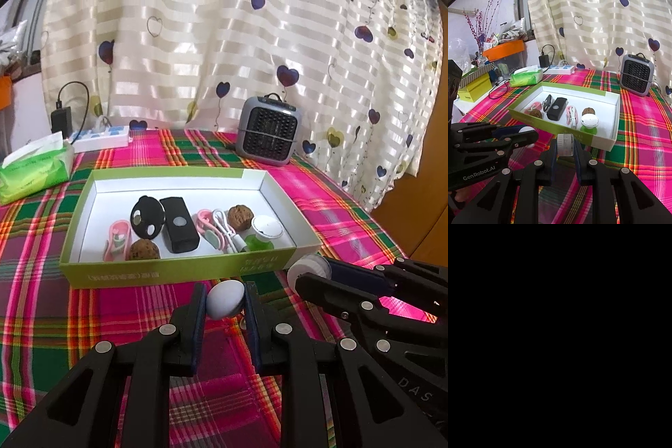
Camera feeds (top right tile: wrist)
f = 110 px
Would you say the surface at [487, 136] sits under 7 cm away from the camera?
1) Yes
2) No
2
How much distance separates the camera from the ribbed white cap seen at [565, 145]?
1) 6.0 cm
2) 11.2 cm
2
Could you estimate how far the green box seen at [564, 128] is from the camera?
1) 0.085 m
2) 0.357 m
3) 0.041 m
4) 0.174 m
4
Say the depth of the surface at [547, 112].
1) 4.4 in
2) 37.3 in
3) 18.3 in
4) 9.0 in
4
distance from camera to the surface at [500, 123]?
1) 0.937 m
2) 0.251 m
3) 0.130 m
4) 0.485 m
2
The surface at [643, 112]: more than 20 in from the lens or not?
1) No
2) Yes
1
